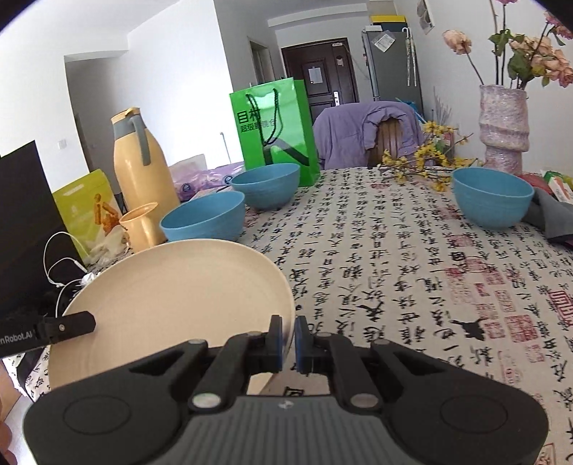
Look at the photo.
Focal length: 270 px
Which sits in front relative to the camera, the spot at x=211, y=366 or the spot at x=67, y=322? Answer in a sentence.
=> In this photo, of the spot at x=211, y=366 and the spot at x=67, y=322, the one closer to the camera is the spot at x=211, y=366.
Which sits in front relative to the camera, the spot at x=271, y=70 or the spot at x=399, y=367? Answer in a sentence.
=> In this photo, of the spot at x=271, y=70 and the spot at x=399, y=367, the one closer to the camera is the spot at x=399, y=367.
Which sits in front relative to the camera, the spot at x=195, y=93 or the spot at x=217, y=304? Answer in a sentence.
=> In this photo, of the spot at x=195, y=93 and the spot at x=217, y=304, the one closer to the camera is the spot at x=217, y=304.
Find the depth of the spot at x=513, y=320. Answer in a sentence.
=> Relative to the camera, the spot at x=513, y=320 sits at a depth of 179 mm.
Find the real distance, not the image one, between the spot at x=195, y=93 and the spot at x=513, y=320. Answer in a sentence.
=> Measured point to point, the spot at x=195, y=93 and the spot at x=513, y=320 are 3141 mm apart.
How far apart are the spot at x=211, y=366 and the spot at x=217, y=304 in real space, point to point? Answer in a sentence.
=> The 3D distance between the spot at x=211, y=366 and the spot at x=217, y=304 comes to 126 mm.
